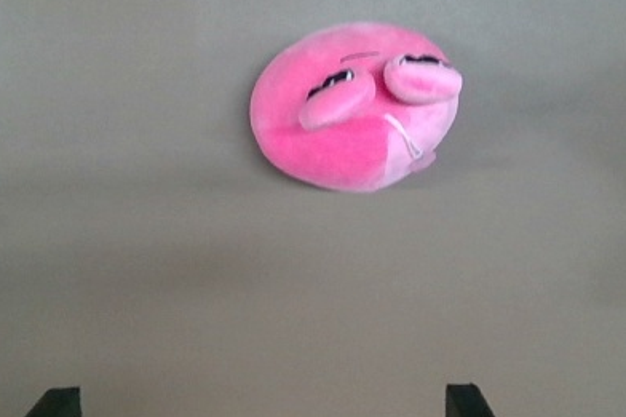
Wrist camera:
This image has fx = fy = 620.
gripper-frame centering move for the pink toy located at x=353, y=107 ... right: 5.3 cm / up: 7.1 cm
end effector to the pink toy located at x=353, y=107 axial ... 34.7 cm
